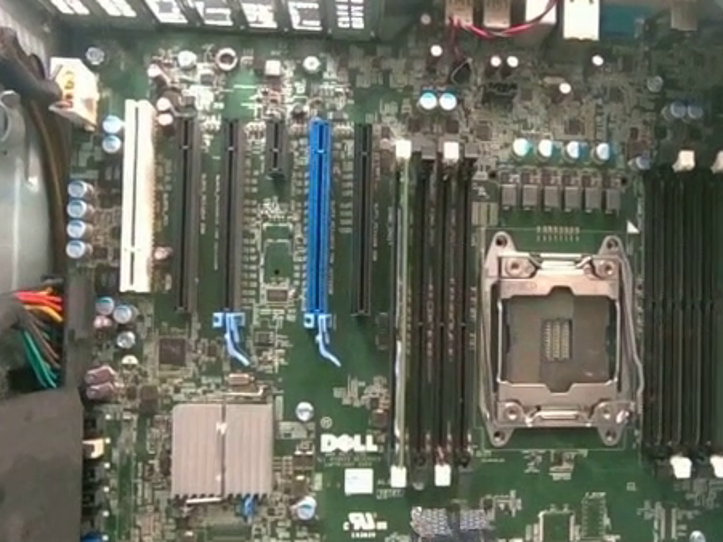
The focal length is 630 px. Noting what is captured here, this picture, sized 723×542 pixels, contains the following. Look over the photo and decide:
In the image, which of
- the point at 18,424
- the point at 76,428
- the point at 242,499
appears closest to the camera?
the point at 18,424

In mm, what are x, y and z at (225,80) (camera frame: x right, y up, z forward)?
(-64, 91, 312)

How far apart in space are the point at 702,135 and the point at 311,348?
0.23 m

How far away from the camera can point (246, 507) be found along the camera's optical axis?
293mm

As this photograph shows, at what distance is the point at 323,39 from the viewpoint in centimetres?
31.3

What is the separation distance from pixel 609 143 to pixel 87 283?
25.8 centimetres

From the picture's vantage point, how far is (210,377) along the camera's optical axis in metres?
0.30

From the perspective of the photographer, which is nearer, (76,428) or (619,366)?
(76,428)

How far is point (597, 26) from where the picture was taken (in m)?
0.28

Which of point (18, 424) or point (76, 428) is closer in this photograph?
point (18, 424)

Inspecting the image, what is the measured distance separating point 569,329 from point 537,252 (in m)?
0.04

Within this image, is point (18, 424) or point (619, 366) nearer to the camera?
point (18, 424)

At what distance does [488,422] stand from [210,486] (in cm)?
13.3

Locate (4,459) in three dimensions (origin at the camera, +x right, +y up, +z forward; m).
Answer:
(-0.120, -0.064, 0.220)

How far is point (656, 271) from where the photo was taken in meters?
0.30

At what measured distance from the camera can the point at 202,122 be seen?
1.018 feet

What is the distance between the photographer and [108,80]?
31.1 centimetres

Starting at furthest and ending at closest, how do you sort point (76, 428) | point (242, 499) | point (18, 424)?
point (242, 499) → point (76, 428) → point (18, 424)

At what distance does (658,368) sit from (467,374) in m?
0.10

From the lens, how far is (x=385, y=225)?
307 millimetres

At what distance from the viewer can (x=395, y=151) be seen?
29.5 cm

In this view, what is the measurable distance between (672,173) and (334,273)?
0.566 feet

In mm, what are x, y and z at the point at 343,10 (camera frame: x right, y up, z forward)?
(-7, 115, 283)
